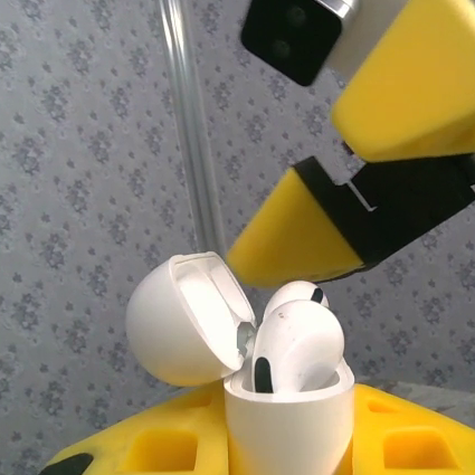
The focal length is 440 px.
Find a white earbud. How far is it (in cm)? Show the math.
Pixel: (298, 345)
Endpoints: (254, 346), (343, 346)
Apparent size = 343 - 254 = 89 px
Physical size ≈ 1.6 cm
Depth = focal length * physical size / apparent size = 440 * 1.6 / 89 = 7.9 cm
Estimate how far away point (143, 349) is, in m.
0.081
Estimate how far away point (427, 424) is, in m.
0.074
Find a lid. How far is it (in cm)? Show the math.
Pixel: (190, 313)
Endpoints: (160, 265), (217, 379)
Apparent size = sqrt((217 - 160)^2 + (379 - 265)^2) = 127 px
Physical size ≈ 2.4 cm
Depth = focal length * physical size / apparent size = 440 * 2.4 / 127 = 8.3 cm
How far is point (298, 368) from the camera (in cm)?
7.4
